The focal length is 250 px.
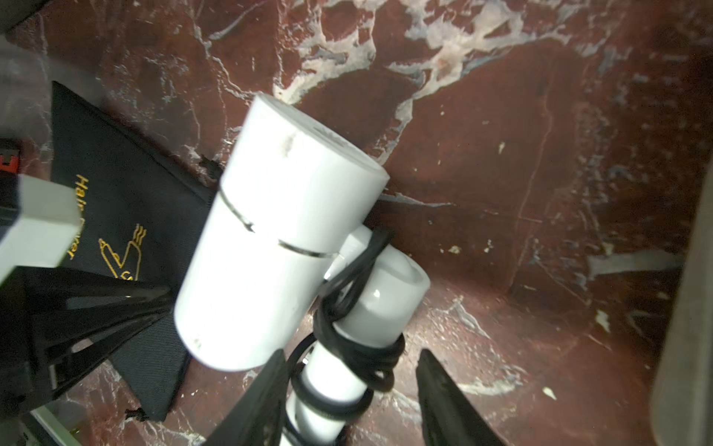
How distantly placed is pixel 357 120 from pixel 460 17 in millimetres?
67

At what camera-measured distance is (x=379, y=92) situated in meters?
0.140

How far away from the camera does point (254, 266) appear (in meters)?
0.100

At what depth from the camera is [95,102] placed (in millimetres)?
249

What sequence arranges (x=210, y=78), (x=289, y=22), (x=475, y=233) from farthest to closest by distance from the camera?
(x=210, y=78) > (x=289, y=22) > (x=475, y=233)

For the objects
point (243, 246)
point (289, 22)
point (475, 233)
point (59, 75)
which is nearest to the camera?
point (243, 246)

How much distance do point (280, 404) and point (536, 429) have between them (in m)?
0.126

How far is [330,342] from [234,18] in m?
0.206

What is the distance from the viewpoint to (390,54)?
0.447 ft

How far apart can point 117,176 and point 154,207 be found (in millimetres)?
56

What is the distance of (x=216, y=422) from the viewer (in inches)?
8.37

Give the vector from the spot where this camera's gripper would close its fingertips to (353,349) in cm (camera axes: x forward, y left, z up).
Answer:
(0.5, -0.1, 0.2)

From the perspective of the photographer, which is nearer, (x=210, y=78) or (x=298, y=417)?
(x=298, y=417)

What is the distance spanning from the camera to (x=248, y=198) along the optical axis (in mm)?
95

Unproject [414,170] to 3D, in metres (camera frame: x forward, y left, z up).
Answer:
(0.136, -0.035, 0.025)

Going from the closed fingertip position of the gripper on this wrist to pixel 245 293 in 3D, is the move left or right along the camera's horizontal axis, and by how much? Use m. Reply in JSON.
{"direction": "left", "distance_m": 0.044}

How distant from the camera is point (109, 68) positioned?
0.235m

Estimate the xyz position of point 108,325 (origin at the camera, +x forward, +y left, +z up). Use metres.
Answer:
(0.164, 0.159, -0.065)

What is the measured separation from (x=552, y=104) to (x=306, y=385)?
162 millimetres

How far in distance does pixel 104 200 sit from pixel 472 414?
329mm

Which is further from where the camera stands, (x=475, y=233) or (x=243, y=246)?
(x=475, y=233)

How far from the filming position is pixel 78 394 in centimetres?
30.8

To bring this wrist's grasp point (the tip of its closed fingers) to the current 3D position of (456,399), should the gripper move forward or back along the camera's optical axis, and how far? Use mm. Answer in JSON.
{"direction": "back", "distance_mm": 26}

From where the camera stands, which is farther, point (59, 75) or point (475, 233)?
point (59, 75)

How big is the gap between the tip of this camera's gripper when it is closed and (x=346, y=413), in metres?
0.033

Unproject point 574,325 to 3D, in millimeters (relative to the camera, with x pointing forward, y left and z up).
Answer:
(114, -102, -45)

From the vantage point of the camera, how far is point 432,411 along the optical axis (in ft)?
0.265
